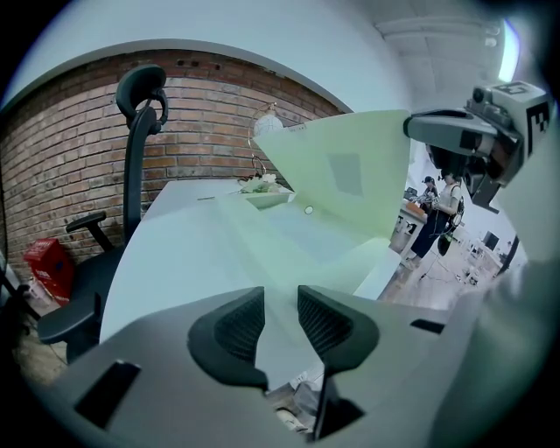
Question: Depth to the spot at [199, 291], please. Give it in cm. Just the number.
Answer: 14.1

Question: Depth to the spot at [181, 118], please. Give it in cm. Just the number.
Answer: 44.4

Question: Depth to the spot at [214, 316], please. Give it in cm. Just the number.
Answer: 6.1

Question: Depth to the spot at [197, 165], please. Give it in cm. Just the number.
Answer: 60.0

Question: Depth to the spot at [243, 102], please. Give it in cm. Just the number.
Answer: 55.4

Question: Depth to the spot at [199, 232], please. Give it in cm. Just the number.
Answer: 24.7

